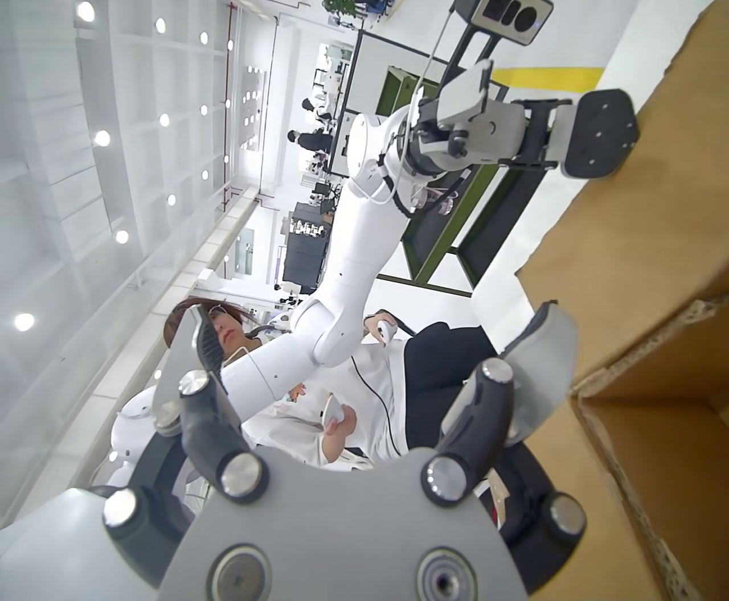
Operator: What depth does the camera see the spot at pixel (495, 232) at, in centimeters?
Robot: about 113.0 cm
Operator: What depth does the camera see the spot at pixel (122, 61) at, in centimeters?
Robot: about 359.9 cm
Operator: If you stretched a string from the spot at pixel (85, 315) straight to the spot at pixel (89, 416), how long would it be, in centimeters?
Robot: about 154.8 cm
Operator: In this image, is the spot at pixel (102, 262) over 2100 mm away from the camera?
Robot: yes
